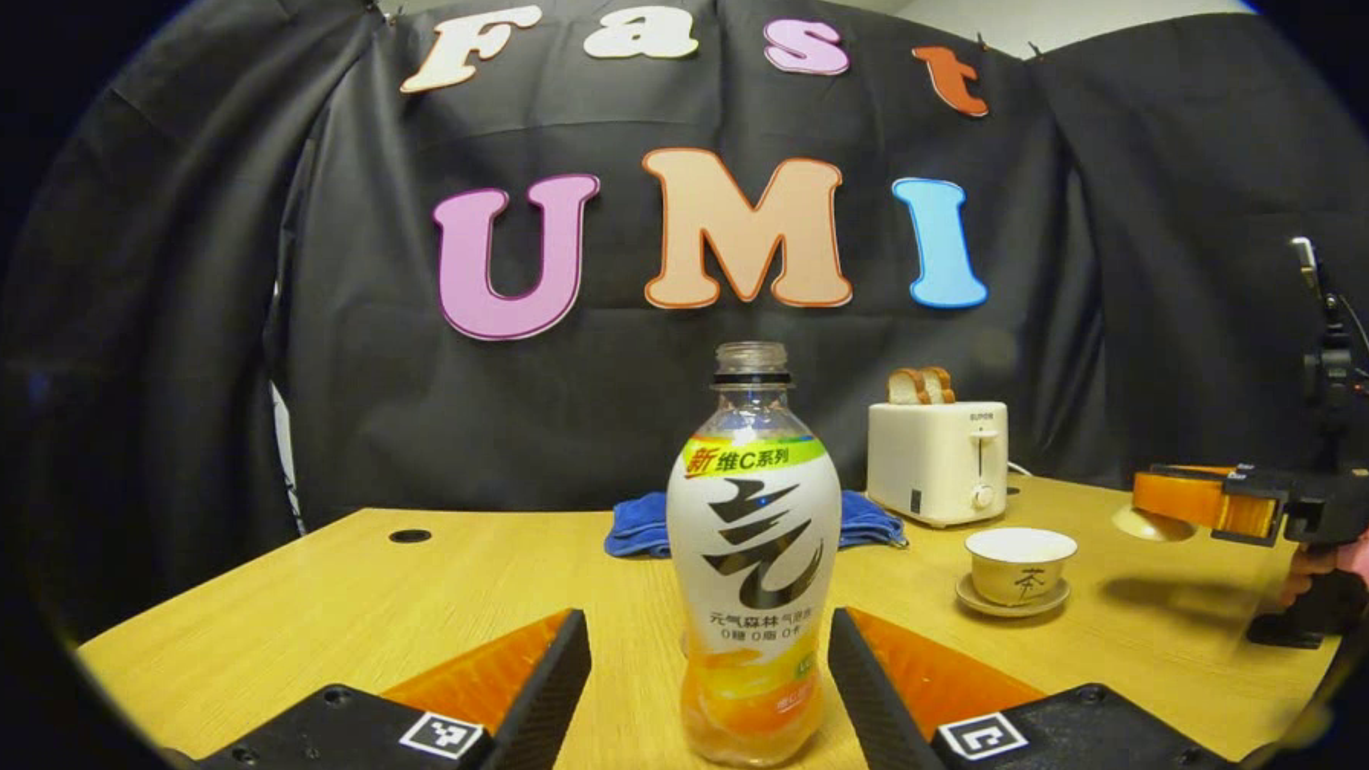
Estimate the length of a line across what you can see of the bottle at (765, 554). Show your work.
Physical size ≈ 5.8 cm
Endpoints: (671, 554), (834, 554)
Apparent size = 834 - 671 = 163 px
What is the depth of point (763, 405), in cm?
17.9
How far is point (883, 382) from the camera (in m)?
0.868
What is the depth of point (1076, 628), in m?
0.249
